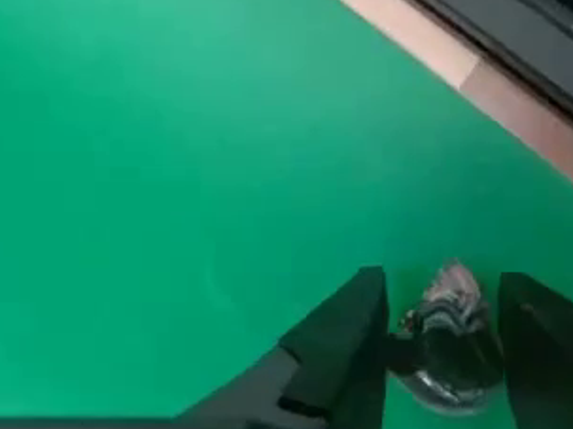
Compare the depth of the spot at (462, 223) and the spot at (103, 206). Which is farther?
spot at (103, 206)
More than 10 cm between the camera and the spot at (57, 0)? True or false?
true
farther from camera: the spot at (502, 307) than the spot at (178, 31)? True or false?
false
